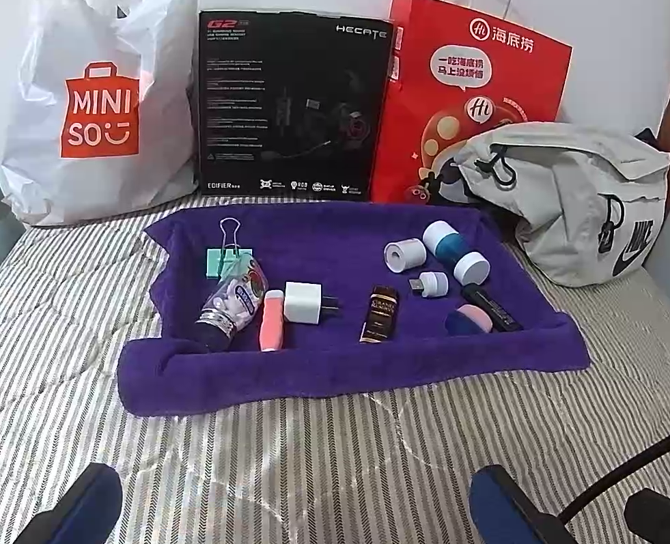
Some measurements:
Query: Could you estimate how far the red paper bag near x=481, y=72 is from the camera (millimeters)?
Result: 425 mm.
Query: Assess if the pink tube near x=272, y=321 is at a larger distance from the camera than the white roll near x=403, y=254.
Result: Nope.
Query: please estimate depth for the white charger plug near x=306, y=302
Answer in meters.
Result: 0.32 m.
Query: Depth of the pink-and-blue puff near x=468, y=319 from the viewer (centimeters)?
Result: 34 cm.
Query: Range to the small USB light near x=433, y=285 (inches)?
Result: 15 in.
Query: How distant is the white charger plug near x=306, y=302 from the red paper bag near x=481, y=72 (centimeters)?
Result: 34 cm.
